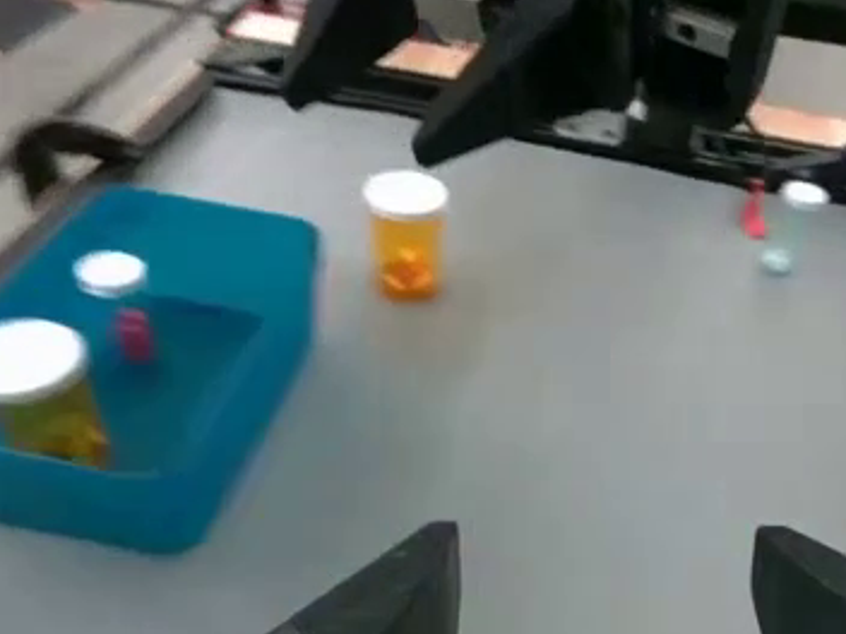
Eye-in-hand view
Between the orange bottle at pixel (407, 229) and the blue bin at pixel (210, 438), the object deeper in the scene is the orange bottle.
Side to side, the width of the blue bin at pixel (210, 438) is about 137 mm.
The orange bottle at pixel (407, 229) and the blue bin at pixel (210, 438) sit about 186 mm from each other.
